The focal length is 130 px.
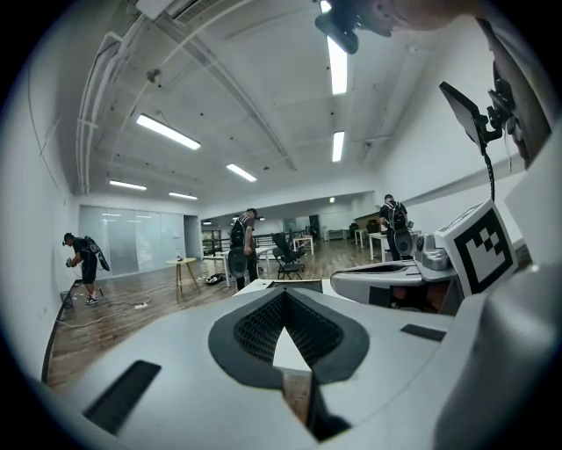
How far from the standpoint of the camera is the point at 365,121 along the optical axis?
88.95 inches

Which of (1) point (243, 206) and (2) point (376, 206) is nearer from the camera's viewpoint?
(2) point (376, 206)

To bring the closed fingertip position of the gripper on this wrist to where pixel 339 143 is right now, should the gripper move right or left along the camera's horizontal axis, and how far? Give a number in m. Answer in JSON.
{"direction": "right", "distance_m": 1.192}

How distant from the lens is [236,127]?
2.614 meters

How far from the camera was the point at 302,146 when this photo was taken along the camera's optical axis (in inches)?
135.78

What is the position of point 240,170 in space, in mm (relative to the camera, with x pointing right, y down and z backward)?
(-1144, -1383, -3302)

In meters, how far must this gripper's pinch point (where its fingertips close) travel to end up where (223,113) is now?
3.335

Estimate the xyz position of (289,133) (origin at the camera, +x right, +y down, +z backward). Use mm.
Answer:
(148, -2211, -2903)

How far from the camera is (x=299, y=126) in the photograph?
8.769 ft

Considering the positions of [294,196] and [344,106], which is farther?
[294,196]

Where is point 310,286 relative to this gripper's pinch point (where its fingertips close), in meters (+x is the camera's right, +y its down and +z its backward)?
(0.107, 0.218, -0.415)

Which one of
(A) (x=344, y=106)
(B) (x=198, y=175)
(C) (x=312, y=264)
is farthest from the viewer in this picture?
(B) (x=198, y=175)

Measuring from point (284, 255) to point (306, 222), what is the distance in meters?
3.211

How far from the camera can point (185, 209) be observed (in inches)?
210.25

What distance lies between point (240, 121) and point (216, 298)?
365.1cm

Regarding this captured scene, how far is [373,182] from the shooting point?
12.835ft

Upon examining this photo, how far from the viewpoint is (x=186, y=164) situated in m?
3.687

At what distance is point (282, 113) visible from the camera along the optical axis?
7.482 ft

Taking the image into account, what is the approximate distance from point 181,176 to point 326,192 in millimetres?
5561

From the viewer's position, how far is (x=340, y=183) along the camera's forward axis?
4.286 meters

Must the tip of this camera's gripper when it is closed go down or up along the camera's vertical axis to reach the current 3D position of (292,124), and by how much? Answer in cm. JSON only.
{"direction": "up", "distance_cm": 229.8}

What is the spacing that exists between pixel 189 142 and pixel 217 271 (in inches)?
135.63

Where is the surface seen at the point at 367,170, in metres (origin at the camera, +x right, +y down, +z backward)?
(2.911, -1.802, -3.978)

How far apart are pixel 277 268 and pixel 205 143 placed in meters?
4.015

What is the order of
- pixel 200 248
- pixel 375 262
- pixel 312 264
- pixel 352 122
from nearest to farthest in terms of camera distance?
1. pixel 352 122
2. pixel 375 262
3. pixel 312 264
4. pixel 200 248

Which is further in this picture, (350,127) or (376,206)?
(376,206)

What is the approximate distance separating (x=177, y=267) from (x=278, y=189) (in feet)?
13.285
